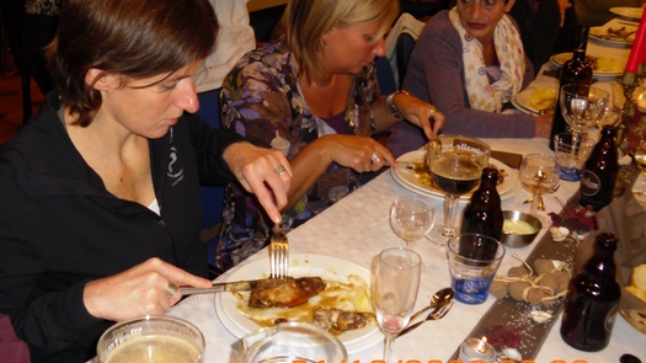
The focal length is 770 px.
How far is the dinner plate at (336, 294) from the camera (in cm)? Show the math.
Edges: (214, 310), (381, 333)
Real size ≈ 24.9 cm
Size in pixels = sqrt((381 - 214)^2 + (333 - 310)^2) = 169 px
Depth = focal length * real size / size in pixels = 770 * 24.9 / 169 = 113.4 cm
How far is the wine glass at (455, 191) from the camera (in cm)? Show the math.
Edges: (447, 136), (443, 244)
Real size ≈ 19.4 cm
Size in pixels = sqrt((447 - 443)^2 + (244 - 136)^2) = 108 px
Depth = focal length * real size / size in pixels = 770 * 19.4 / 108 = 138.3 cm
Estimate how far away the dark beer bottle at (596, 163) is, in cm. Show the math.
Edges: (612, 125), (593, 210)
Real size ≈ 17.6 cm
Size in pixels = sqrt((612 - 593)^2 + (210 - 125)^2) = 87 px
Depth = focal length * real size / size in pixels = 770 * 17.6 / 87 = 155.8 cm
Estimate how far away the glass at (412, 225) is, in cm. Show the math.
Edges: (410, 195), (410, 248)
Real size ≈ 8.7 cm
Size in pixels = 248 - 195 = 53 px
Depth = focal length * real size / size in pixels = 770 * 8.7 / 53 = 126.4 cm
